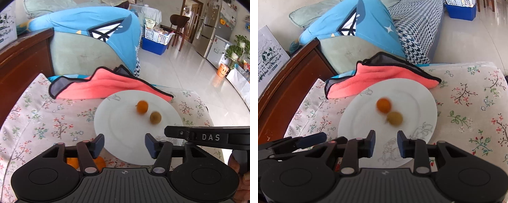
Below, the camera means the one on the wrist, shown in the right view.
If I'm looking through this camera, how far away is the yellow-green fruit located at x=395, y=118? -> 0.23 m
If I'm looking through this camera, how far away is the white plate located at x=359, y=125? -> 0.26 m
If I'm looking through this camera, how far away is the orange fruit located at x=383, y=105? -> 0.25 m
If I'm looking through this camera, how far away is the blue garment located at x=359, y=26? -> 0.30 m
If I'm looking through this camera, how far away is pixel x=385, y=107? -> 0.25 m
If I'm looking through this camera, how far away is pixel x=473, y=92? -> 0.20 m
